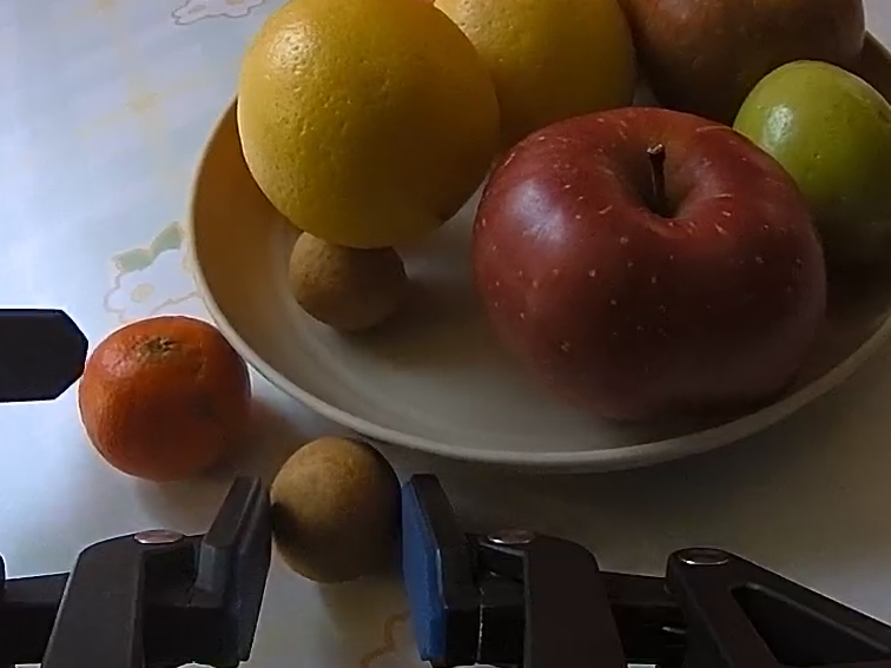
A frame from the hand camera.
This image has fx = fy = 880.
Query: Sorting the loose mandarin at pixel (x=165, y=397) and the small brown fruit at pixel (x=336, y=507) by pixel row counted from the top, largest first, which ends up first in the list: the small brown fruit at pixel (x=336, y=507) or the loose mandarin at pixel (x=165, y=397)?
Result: the small brown fruit
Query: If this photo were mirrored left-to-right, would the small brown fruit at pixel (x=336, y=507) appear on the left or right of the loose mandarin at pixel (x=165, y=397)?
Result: left
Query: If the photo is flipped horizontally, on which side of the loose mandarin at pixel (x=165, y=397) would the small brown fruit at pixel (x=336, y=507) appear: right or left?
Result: left
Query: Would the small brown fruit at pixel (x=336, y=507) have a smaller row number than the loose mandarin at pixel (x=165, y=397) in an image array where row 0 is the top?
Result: no
